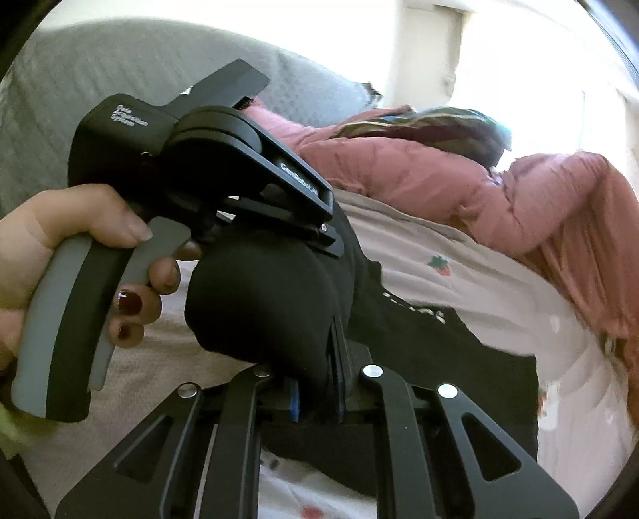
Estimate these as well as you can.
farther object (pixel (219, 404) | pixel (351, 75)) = pixel (351, 75)
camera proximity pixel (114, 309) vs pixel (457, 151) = pixel (114, 309)
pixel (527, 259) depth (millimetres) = 424
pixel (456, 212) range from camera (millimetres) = 481
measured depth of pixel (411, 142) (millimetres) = 539
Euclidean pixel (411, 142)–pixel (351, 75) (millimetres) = 1504
